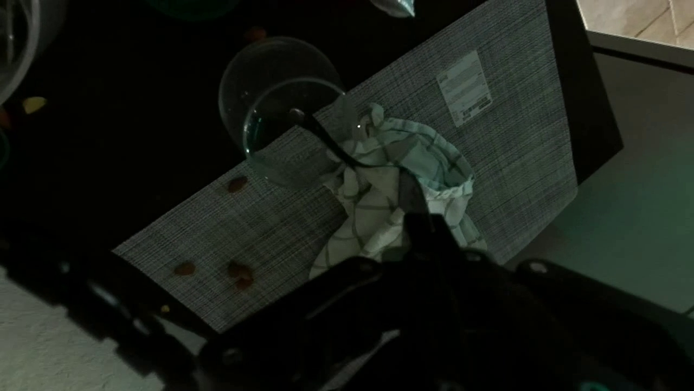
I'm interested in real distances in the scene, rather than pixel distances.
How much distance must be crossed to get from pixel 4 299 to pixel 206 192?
0.160m

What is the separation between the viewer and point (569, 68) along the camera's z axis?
403 mm

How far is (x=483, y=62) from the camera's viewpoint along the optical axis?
36.8 cm

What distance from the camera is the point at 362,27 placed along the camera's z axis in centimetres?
31.8

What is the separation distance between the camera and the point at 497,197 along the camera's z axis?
456 millimetres

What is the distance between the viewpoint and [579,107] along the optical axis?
432 mm

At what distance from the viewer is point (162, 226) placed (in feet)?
1.118

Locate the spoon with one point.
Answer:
(336, 149)

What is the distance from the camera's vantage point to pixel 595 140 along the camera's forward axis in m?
0.463

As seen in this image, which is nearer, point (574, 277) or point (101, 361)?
point (574, 277)

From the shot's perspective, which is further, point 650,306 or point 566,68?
point 566,68

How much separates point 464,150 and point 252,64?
0.767ft

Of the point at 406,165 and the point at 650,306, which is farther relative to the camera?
the point at 406,165

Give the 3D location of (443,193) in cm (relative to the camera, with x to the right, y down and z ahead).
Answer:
(7.4, -0.3, 31.6)

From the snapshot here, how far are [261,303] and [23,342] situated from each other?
19.2cm

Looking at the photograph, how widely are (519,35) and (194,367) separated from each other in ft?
1.274

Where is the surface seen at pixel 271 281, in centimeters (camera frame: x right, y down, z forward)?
(-8.0, 8.6, 40.6)

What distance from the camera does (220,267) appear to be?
380 millimetres
